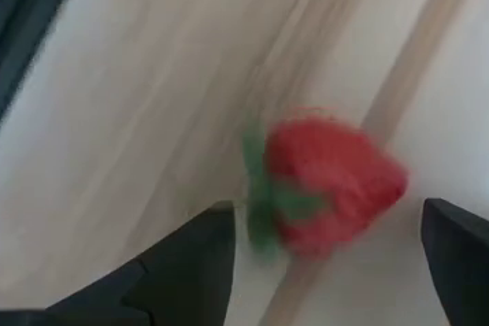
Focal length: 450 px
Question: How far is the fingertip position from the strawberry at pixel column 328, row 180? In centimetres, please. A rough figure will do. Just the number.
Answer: 1

